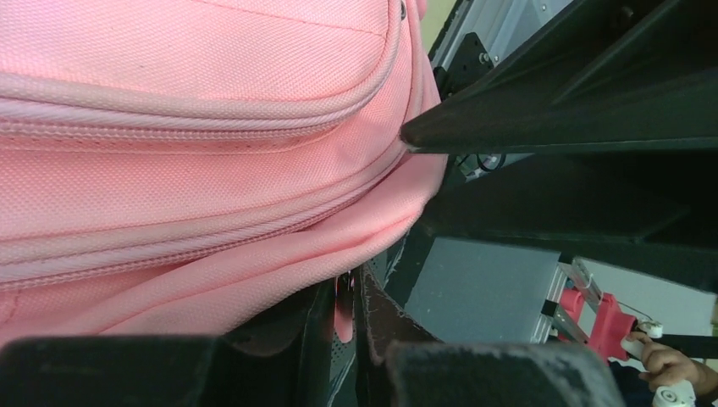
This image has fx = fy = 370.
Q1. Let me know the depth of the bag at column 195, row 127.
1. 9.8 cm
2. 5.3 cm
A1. 1

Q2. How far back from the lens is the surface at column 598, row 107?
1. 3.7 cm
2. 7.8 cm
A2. 2

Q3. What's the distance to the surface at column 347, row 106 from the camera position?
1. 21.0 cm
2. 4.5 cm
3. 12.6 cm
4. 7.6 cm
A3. 3

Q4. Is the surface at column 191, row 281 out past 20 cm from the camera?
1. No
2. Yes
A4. 1

